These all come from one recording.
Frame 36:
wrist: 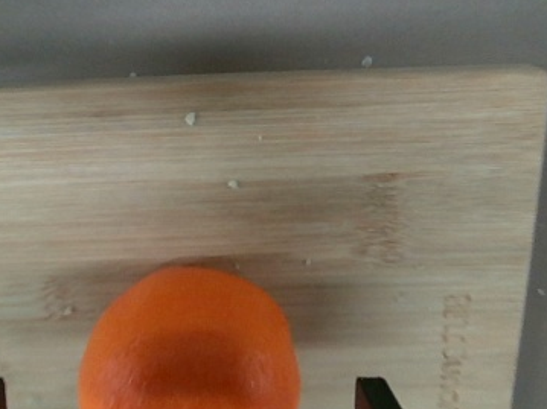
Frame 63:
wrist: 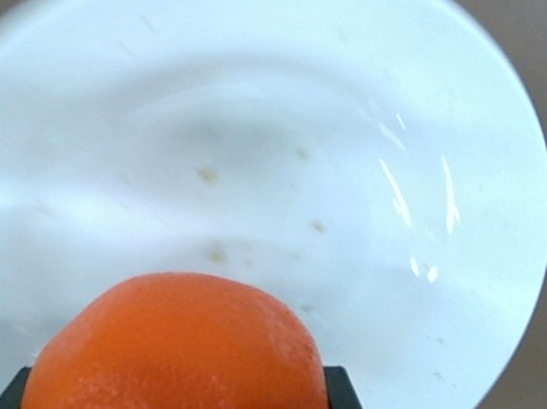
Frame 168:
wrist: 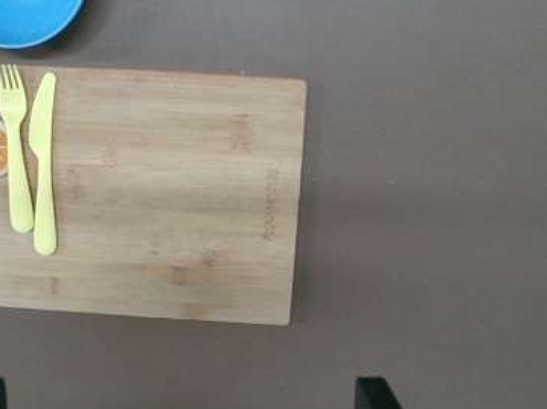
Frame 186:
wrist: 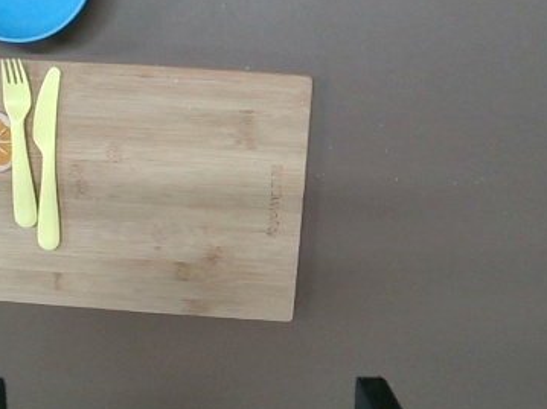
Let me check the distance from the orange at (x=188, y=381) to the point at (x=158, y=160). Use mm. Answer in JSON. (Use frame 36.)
{"result_mm": 75}
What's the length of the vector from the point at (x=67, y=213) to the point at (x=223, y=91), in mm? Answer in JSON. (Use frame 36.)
{"result_mm": 71}
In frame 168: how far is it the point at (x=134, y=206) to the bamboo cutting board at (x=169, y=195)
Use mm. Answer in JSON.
{"result_mm": 35}
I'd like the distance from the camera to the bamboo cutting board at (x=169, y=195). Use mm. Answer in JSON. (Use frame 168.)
{"result_mm": 544}
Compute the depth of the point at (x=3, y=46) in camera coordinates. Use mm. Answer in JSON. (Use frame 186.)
{"result_mm": 513}
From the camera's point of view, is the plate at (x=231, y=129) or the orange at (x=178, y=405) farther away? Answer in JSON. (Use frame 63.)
{"result": "plate"}
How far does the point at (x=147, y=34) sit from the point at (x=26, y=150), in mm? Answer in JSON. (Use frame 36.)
{"result_mm": 58}
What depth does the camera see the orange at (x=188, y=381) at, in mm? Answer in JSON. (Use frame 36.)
{"result_mm": 173}
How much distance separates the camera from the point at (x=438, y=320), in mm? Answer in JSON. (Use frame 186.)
{"result_mm": 599}
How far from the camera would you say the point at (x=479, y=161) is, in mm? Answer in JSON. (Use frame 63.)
{"result_mm": 227}
